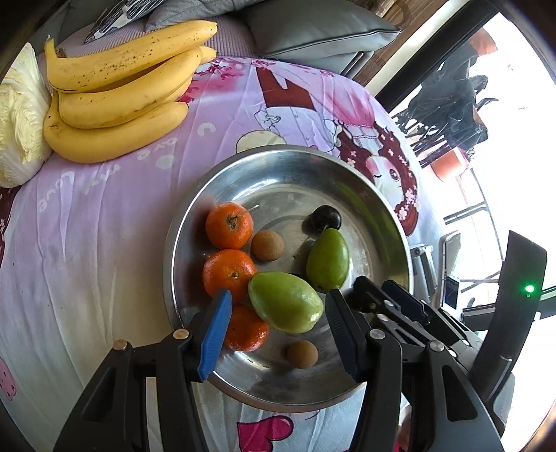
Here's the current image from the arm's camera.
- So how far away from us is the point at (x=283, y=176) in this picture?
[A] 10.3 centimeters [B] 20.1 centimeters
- B
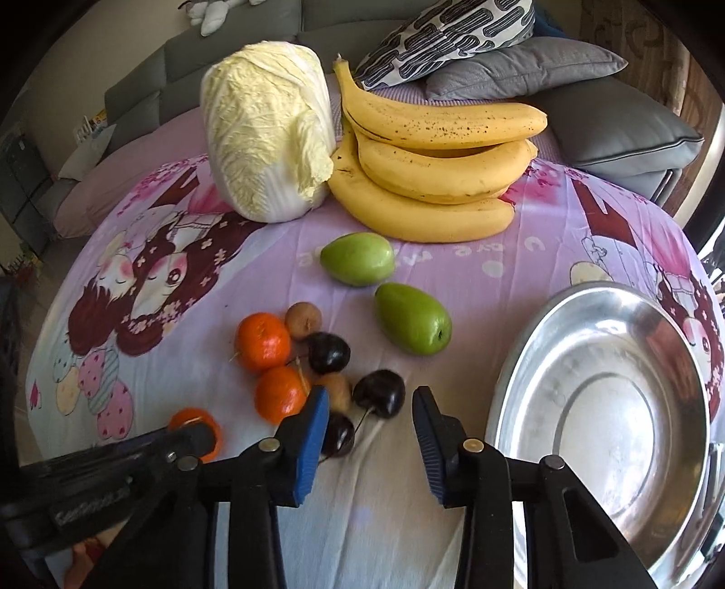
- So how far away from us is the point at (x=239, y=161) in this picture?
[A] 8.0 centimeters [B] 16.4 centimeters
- B
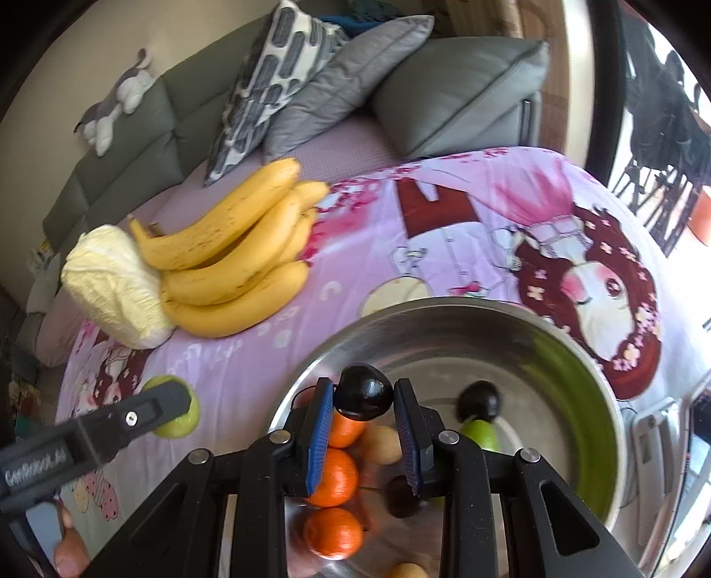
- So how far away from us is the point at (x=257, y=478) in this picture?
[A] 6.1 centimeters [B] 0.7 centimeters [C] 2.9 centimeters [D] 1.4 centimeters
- A
